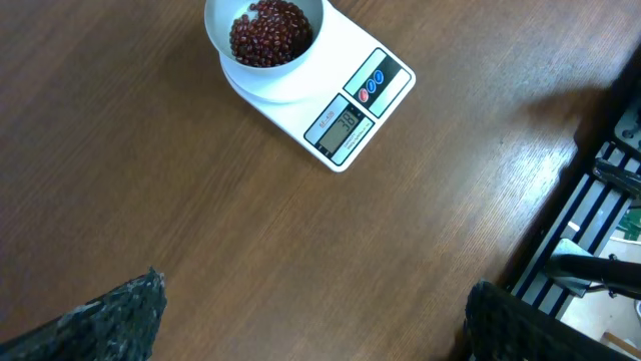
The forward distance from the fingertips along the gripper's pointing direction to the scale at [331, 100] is 31 centimeters.
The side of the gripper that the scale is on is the right.
